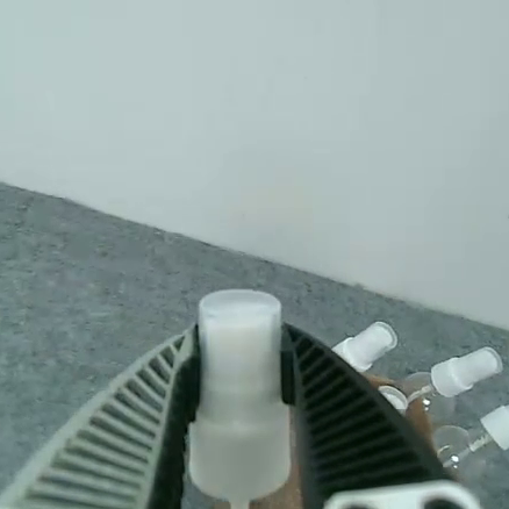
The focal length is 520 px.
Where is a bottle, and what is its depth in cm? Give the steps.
Position in the image: (452, 377)
Edges: (422, 402), (483, 347)
Size in pixels = sqrt((483 - 422)^2 + (402 - 347)^2) = 82 px
Real size: about 5.3 cm
Depth = focal length * real size / size in pixels = 520 * 5.3 / 82 = 33.6 cm
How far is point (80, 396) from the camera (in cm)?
36.0
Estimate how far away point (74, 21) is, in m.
0.37
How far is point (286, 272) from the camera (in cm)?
53.6
